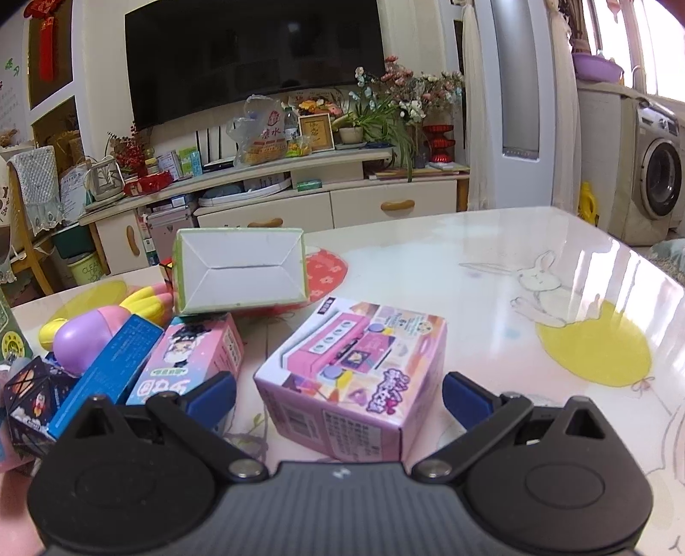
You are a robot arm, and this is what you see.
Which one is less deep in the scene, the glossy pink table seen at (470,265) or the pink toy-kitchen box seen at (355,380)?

the pink toy-kitchen box

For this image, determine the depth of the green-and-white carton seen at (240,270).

approximately 178 mm

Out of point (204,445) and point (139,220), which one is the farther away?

point (139,220)

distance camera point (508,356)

approximately 176 mm

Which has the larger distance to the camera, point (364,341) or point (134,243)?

point (134,243)

